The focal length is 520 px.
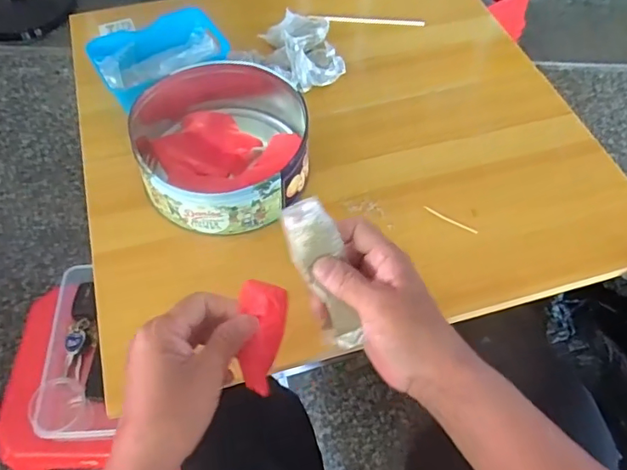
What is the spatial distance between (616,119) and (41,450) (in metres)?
1.52

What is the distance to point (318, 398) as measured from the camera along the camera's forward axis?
963 mm

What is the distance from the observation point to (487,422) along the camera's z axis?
318 mm

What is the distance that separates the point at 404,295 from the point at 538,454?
12.1 cm

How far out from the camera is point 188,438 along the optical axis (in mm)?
307

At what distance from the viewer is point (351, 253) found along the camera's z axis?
1.255ft

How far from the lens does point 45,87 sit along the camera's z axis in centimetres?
140.5

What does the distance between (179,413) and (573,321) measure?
1.504 ft

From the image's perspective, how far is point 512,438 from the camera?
1.030 feet

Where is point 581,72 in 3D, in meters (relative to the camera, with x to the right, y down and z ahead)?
(0.769, -0.466, 1.533)

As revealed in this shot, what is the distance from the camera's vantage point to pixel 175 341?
32.4cm

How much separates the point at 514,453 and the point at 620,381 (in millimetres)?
303

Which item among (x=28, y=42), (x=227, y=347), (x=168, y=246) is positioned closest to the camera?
(x=227, y=347)

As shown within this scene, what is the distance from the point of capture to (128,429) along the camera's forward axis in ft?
0.98

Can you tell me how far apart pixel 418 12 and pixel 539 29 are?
33.53 inches

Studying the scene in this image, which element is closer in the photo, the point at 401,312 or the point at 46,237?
the point at 401,312

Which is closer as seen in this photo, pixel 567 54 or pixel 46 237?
pixel 46 237

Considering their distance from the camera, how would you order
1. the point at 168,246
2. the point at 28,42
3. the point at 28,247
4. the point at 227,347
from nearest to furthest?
1. the point at 227,347
2. the point at 168,246
3. the point at 28,247
4. the point at 28,42

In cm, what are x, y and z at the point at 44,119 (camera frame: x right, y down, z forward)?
(-70.6, -30.3, 133.9)

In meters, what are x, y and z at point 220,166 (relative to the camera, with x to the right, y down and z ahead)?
(-0.106, -0.078, 0.585)

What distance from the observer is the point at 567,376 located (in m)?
0.51

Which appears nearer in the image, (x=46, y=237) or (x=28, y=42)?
(x=46, y=237)

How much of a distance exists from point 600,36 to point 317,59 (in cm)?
123.3
